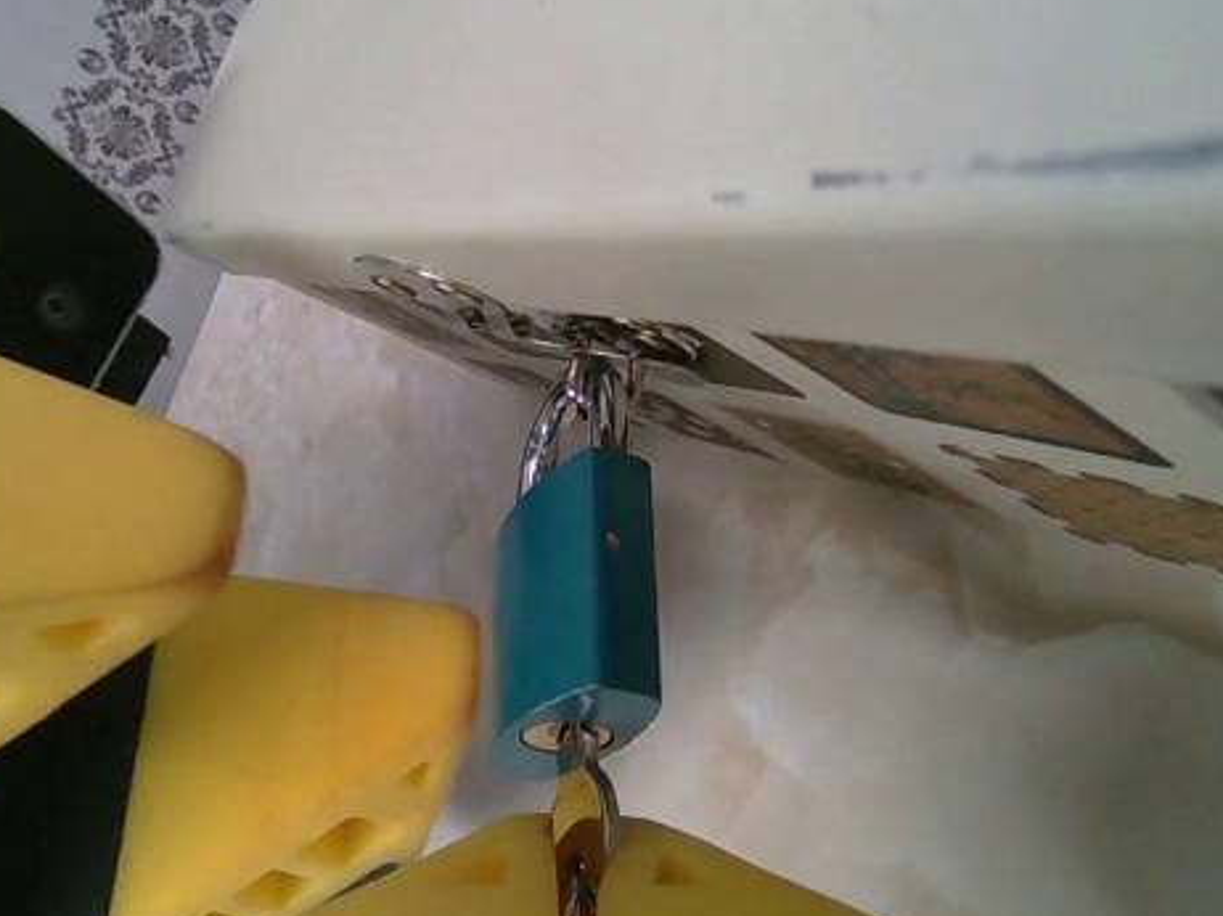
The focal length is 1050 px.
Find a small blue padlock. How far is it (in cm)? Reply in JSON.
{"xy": [575, 644], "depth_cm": 8.9}
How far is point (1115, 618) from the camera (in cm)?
11.0
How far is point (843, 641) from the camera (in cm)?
13.8
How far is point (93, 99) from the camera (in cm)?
59.0
